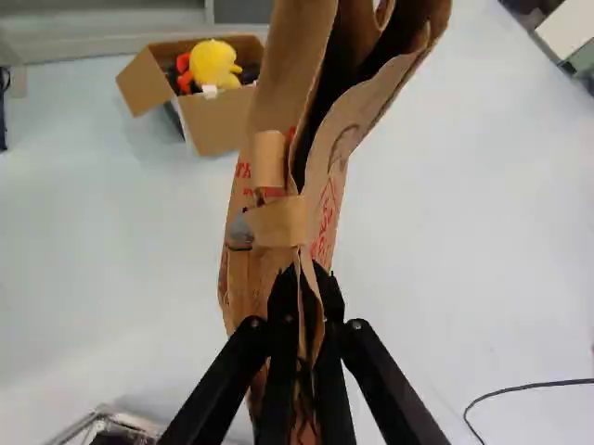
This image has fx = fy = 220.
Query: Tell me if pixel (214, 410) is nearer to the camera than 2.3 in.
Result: No.
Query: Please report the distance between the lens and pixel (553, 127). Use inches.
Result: 92.6 in.
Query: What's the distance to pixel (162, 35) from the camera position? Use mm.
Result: 1085 mm.
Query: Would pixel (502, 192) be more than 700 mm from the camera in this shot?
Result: Yes.
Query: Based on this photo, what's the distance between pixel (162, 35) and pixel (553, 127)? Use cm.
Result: 369.5 cm.
